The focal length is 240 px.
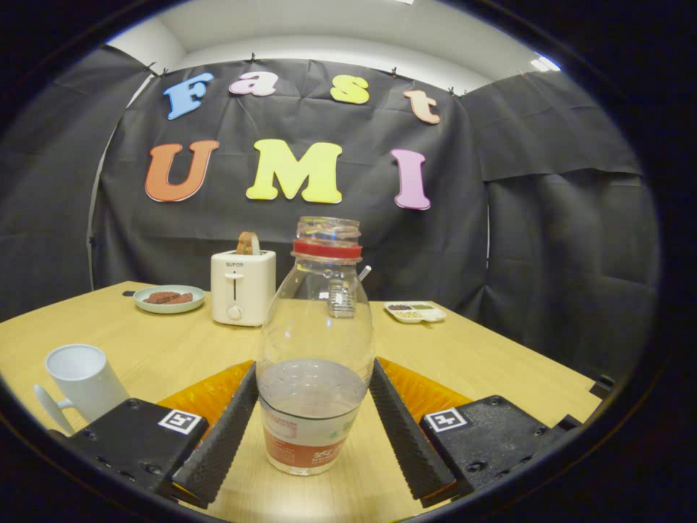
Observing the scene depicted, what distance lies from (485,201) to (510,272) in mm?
399

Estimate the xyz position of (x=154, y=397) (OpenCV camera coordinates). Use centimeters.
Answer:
(-21.8, 18.5, 16.0)

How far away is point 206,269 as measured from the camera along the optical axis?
72.8 cm

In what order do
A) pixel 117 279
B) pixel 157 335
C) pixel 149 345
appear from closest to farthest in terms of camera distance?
pixel 149 345 < pixel 157 335 < pixel 117 279

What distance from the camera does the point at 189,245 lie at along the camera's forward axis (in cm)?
71.2

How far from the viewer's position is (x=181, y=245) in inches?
27.73

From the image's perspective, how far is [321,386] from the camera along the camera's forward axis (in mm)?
96

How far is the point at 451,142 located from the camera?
37.50 inches

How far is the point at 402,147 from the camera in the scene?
0.899 metres

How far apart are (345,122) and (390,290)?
807 millimetres

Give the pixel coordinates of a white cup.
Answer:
(85, 381)

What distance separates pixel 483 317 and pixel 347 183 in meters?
0.909

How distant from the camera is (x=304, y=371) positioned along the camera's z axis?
96mm

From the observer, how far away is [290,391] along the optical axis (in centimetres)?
9.4

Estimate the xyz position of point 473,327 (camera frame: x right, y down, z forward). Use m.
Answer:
(0.317, 0.181, 0.512)

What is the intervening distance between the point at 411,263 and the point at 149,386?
0.885 meters

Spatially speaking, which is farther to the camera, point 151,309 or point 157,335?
point 151,309

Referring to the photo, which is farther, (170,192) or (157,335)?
(170,192)

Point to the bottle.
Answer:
(316, 341)

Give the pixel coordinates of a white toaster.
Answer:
(242, 286)

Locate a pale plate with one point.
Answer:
[168,299]
